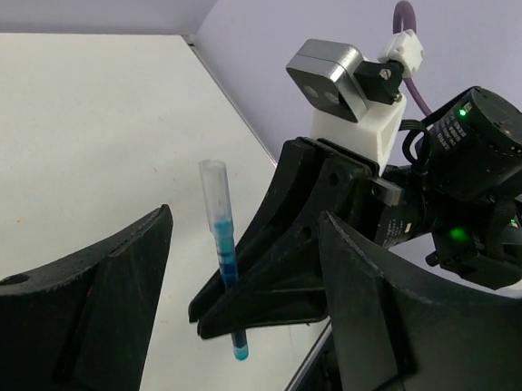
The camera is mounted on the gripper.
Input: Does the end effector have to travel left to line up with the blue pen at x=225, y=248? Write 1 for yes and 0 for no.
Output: 1
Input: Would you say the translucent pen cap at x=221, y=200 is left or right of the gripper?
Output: left
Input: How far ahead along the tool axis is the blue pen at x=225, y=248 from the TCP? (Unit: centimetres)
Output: 0.6
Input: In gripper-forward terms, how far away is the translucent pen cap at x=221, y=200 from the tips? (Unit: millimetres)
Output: 19
